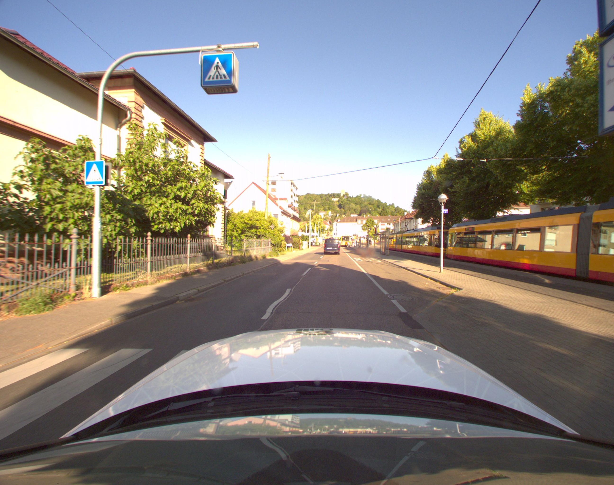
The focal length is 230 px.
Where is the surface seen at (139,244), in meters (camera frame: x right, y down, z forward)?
(-5.80, 0.11, 7.74)

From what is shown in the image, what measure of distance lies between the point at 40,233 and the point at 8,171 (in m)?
3.26

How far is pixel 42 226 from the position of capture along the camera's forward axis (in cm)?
614

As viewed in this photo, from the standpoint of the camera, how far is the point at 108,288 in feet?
20.6

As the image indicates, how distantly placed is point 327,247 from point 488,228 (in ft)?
51.1

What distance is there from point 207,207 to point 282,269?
5442 mm

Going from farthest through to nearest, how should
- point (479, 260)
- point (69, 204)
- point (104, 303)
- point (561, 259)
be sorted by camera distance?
point (479, 260) → point (561, 259) → point (69, 204) → point (104, 303)

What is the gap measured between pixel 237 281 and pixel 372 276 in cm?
587

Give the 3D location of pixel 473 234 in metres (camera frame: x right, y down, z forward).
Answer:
(12.04, -0.49, 17.02)

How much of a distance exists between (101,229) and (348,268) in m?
11.1

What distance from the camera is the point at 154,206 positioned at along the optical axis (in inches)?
329

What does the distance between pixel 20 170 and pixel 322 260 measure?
1651 centimetres

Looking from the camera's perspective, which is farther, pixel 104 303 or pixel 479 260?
pixel 479 260

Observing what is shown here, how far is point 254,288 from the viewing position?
8057 mm

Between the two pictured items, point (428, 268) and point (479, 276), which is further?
point (428, 268)

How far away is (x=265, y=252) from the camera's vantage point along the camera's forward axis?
1998 centimetres

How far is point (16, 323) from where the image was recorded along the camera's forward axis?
13.9 ft

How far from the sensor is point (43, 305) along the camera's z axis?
4776mm

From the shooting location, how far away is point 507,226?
13.8 metres

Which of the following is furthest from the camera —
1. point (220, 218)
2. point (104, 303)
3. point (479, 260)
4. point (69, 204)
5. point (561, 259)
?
point (220, 218)

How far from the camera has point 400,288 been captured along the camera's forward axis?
769 cm

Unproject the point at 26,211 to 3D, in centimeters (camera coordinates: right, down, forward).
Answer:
(-794, -81, 640)

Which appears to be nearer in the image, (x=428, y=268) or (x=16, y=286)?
(x=16, y=286)
